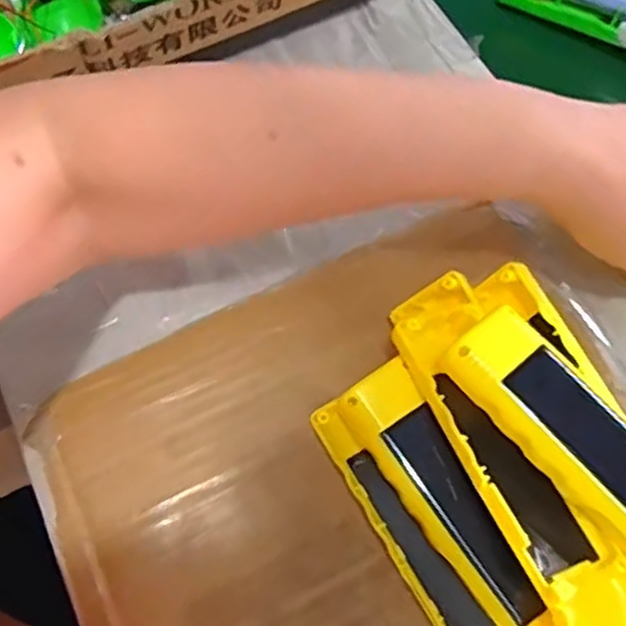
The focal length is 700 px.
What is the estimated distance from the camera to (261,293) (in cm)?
37.7

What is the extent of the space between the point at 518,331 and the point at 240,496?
0.489 ft

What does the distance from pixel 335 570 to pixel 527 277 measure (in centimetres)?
16.3

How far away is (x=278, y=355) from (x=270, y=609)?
118mm

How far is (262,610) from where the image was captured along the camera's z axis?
32.2 centimetres

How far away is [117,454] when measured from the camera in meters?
0.342

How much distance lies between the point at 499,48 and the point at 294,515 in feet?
1.149

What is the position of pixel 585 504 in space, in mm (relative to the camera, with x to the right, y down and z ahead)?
(104, 74, 293)

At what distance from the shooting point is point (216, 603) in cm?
32.2

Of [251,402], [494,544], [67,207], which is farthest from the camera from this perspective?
[251,402]

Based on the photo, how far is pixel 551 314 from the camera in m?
0.337

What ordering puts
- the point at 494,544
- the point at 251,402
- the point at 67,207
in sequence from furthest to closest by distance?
the point at 251,402 → the point at 494,544 → the point at 67,207

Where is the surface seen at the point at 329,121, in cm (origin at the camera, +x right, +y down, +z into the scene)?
(0.5, -7.6, 27.7)

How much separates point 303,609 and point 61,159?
22.2 centimetres

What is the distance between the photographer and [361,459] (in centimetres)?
34.2

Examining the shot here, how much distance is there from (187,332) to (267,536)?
109 mm

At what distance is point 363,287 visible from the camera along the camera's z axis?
0.374m

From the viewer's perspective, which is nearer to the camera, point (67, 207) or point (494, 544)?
point (67, 207)

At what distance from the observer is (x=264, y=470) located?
0.344 meters

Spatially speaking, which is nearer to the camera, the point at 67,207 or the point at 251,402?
the point at 67,207

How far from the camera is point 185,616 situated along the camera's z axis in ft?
1.049

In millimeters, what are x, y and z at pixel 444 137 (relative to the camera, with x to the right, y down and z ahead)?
(51, -71, 286)
